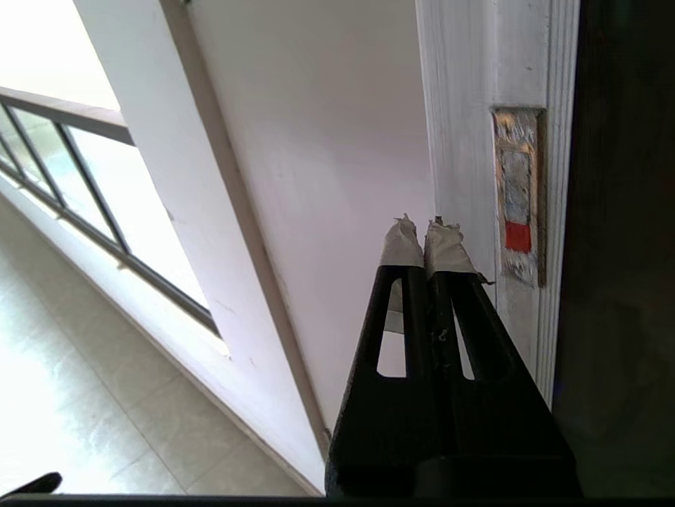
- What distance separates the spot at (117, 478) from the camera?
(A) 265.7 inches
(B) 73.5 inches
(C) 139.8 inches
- (B)
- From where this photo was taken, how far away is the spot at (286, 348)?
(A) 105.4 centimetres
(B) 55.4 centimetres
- (A)
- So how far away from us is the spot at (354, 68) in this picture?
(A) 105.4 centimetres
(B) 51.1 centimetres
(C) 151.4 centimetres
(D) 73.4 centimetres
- (B)
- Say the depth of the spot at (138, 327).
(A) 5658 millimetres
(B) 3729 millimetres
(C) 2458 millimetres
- (C)
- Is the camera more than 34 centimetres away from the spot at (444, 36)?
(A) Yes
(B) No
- (B)
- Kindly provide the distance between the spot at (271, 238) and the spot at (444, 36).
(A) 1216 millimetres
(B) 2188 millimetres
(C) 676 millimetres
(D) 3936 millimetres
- (C)
